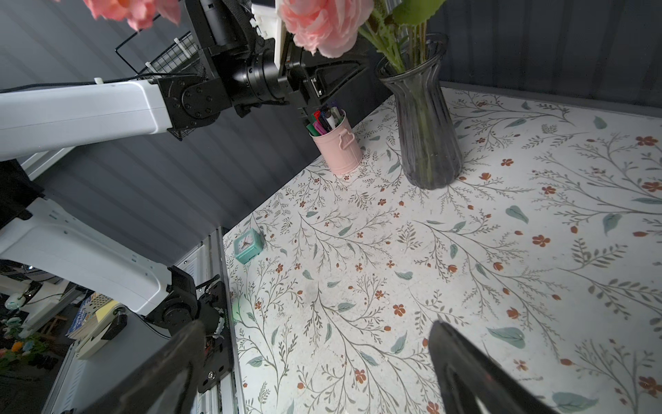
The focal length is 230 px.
<question>Can you tell how far the vase located at (431,154) is from the camera, in mm? Answer in JSON.</question>
<answer>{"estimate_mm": 382}</answer>
<question>Can you tell how far the pink flower located at (322,23) is from the camera, in mm? Answer in JSON.</question>
<answer>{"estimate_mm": 175}</answer>
<question>Sideways, where's the vase located at (431,154) compared to the fingertips, in mm? Answer in JSON. Count right as positive.</question>
<answer>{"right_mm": 178}</answer>
